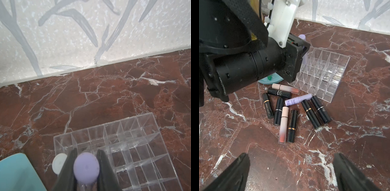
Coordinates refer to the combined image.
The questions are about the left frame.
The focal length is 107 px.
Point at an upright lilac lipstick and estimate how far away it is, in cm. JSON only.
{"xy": [86, 167], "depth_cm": 6.8}
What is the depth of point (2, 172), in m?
0.189
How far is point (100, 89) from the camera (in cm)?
28.7
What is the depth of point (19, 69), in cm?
35.1
